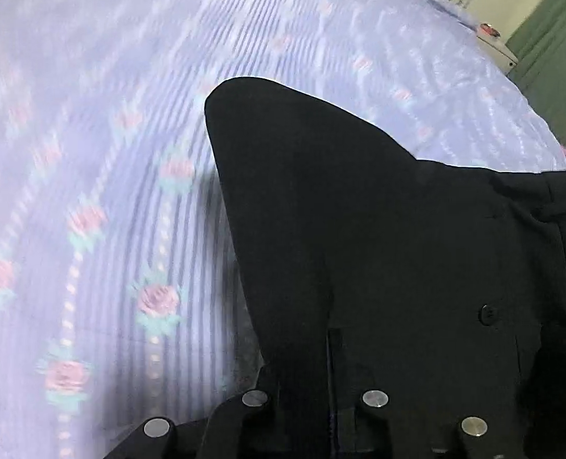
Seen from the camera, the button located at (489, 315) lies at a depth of 162mm.
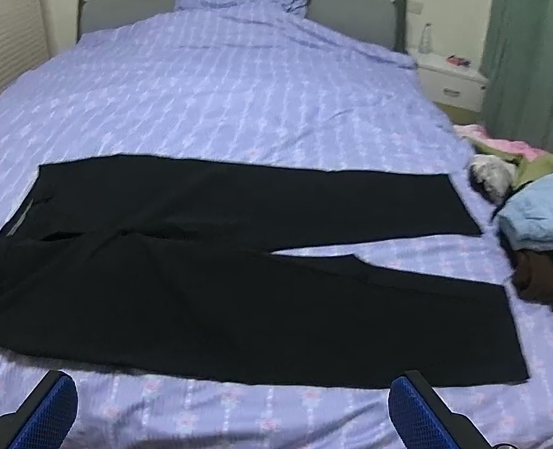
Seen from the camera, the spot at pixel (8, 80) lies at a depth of 1846mm.
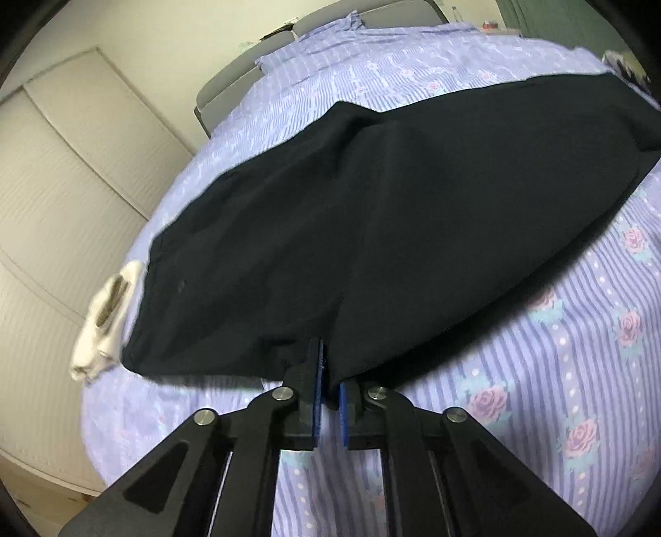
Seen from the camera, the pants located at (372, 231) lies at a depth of 149mm.
